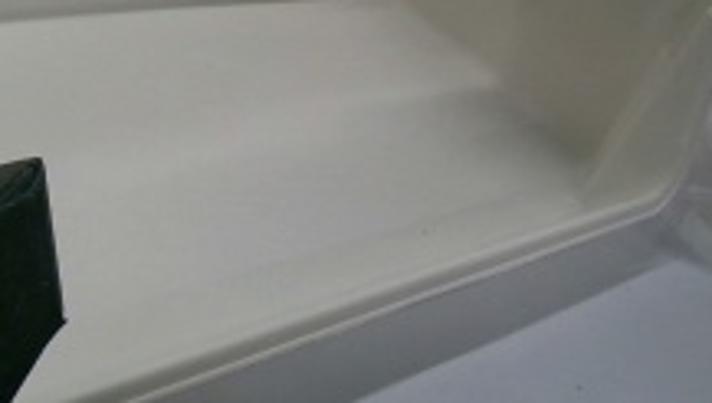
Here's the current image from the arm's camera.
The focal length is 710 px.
distance the spot at pixel (228,24) and the spot at pixel (273,44)
[centimeters] Answer in a sentence. -> The 3D distance between the spot at pixel (228,24) and the spot at pixel (273,44) comes to 2.3 centimeters.
Compare the spot at pixel (1,273) with the spot at pixel (513,155): which one is closer to the camera? Answer in a sentence. -> Weighing the spot at pixel (1,273) against the spot at pixel (513,155) for camera distance, the nearer is the spot at pixel (1,273).
Find the distance between the spot at pixel (1,273) and the spot at pixel (513,155). [centimeters] Answer in a sentence. -> The distance separating the spot at pixel (1,273) and the spot at pixel (513,155) is roughly 22.3 centimeters.
Estimate the distance that separates the spot at pixel (680,11) and the spot at pixel (490,342). [centimeters] Answer in a sentence. -> The distance from the spot at pixel (680,11) to the spot at pixel (490,342) is 13.4 centimeters.
Which object has the greater depth, the spot at pixel (490,342) or the spot at pixel (273,44)? Answer in a sentence. -> Between the spot at pixel (490,342) and the spot at pixel (273,44), the more distant from the lens is the spot at pixel (273,44).
